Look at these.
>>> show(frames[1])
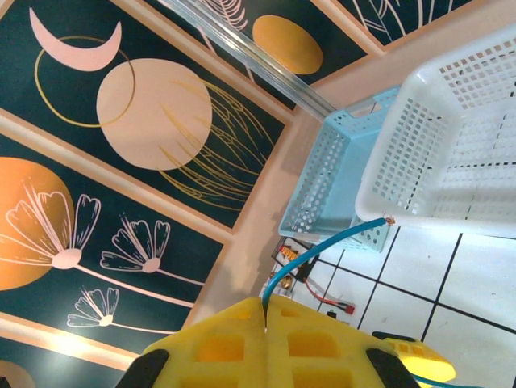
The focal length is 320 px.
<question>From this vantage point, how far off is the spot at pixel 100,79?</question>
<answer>26.4 inches</answer>
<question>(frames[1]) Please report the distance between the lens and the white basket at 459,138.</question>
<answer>18.9 inches</answer>
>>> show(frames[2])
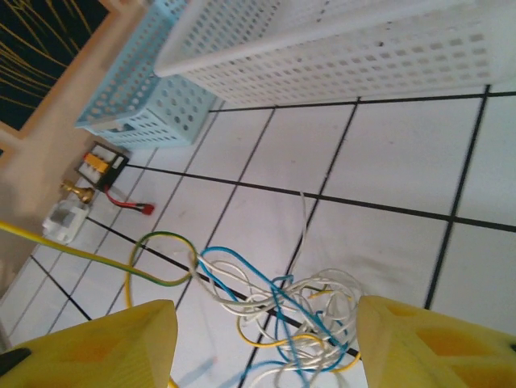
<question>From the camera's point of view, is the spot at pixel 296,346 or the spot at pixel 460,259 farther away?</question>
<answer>The spot at pixel 296,346</answer>
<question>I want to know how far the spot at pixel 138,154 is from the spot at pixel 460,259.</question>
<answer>17.8 inches</answer>
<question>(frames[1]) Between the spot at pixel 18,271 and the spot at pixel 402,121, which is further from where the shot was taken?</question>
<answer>The spot at pixel 18,271</answer>
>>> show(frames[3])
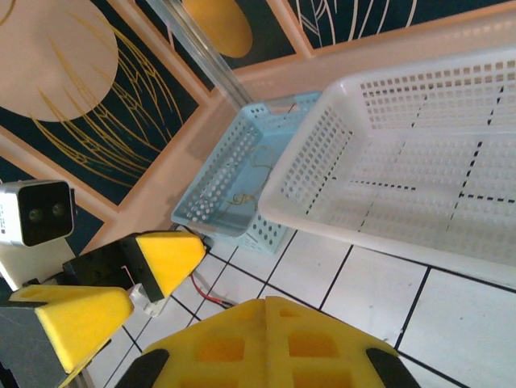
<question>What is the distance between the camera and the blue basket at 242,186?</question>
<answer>25.7 inches</answer>
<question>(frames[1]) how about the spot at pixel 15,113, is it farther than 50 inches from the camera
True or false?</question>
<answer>False</answer>
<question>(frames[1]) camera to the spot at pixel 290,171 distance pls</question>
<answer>33.8 inches</answer>
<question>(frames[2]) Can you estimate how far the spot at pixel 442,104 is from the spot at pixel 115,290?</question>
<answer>14.9 inches</answer>
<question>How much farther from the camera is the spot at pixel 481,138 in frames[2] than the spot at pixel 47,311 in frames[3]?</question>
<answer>2.7 inches</answer>
